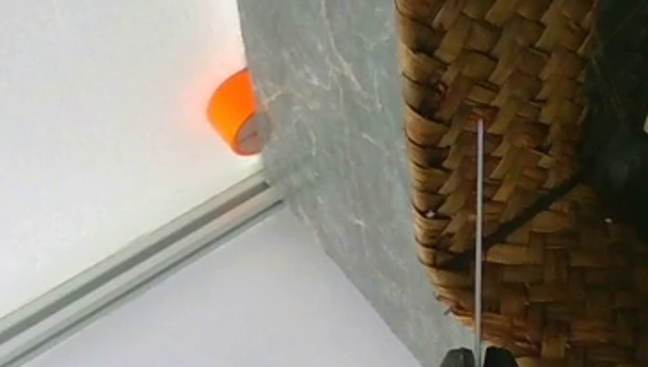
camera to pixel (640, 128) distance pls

8.1 in

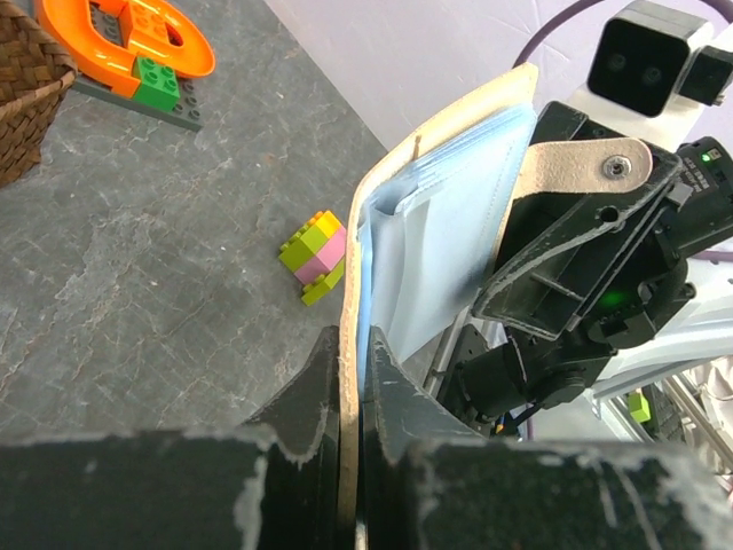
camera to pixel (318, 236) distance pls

16.9 in

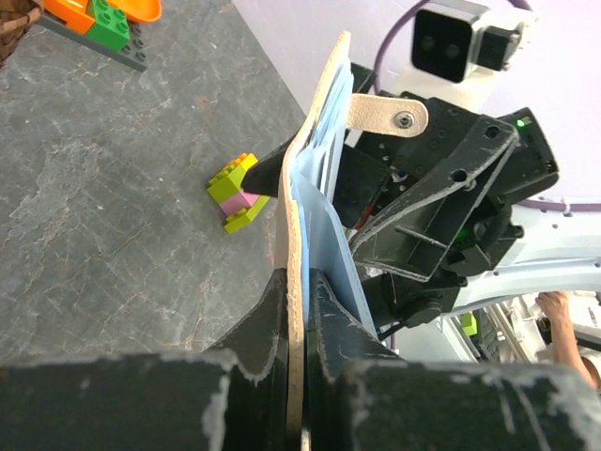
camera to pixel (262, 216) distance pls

18.5 in

